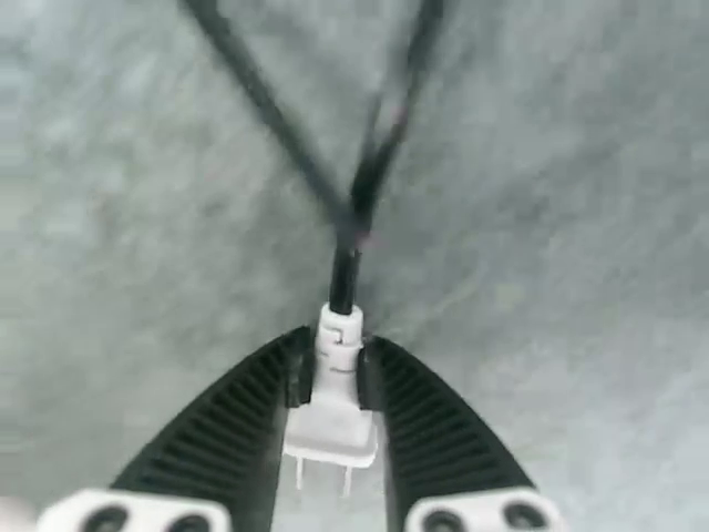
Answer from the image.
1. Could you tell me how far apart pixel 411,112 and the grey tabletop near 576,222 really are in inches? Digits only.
1.9
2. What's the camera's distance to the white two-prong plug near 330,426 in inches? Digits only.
5.1
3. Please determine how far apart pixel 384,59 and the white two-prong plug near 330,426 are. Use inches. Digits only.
3.5
